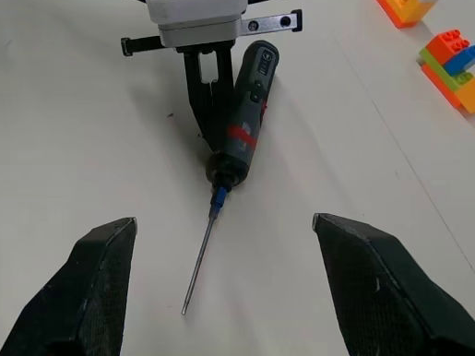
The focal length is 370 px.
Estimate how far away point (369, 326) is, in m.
0.072
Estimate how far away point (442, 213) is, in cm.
35.9
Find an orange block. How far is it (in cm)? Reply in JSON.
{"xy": [429, 72], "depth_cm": 43.6}
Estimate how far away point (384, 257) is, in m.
0.071
